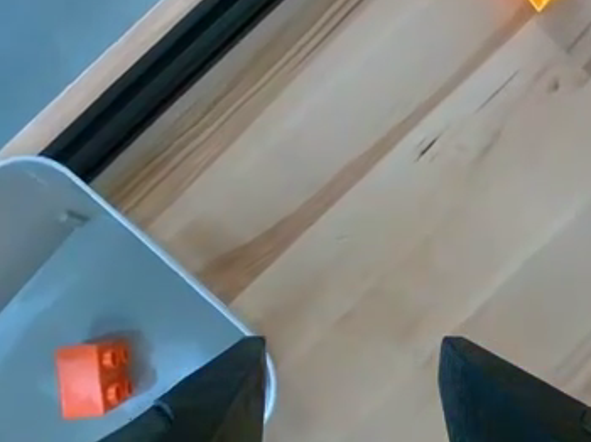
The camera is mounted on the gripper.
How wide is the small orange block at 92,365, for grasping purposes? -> 3.1 centimetres
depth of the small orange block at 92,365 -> 24.5 centimetres
